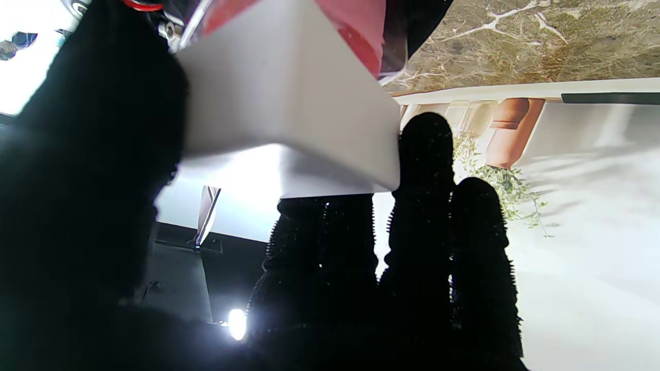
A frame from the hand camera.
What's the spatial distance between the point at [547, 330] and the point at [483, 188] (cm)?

51.6 cm

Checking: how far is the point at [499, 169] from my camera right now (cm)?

60.8 cm

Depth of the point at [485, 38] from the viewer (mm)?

435 mm

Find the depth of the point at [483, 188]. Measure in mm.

104 mm

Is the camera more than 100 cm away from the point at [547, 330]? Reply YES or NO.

NO

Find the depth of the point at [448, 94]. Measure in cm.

72.6 cm

